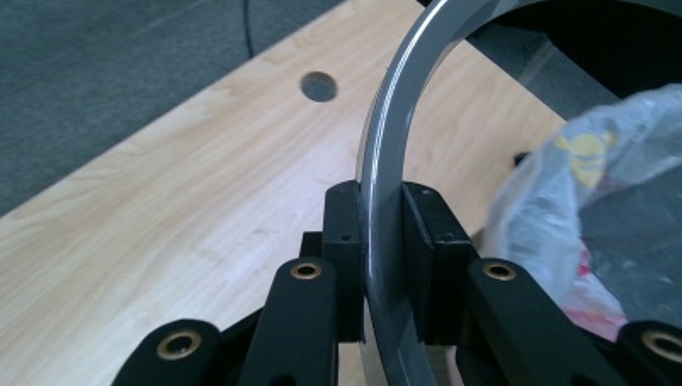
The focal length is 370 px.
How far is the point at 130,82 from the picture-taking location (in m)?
1.11

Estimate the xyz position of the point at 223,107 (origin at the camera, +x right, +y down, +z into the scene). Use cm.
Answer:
(-14.0, -10.1, 44.1)

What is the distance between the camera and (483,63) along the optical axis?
0.56 meters

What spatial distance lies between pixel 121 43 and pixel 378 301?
137.1 cm

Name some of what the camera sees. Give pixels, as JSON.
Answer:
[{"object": "ring", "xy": [386, 148]}]

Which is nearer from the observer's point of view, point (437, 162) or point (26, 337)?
point (26, 337)

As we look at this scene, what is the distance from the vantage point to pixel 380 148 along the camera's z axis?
0.09 m

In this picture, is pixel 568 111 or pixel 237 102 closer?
pixel 237 102

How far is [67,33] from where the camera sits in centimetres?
113.3

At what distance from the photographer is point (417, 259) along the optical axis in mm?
78

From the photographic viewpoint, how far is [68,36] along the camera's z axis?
44.49 inches

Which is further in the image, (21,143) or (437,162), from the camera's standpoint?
(21,143)

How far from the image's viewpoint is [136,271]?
352 millimetres

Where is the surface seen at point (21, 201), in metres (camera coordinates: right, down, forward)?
(-0.792, 0.021, 0.921)

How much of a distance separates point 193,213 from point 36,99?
3.243 feet

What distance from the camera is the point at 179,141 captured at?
1.356 ft

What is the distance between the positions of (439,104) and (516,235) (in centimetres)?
40.1

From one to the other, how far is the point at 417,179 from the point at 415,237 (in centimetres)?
38.6
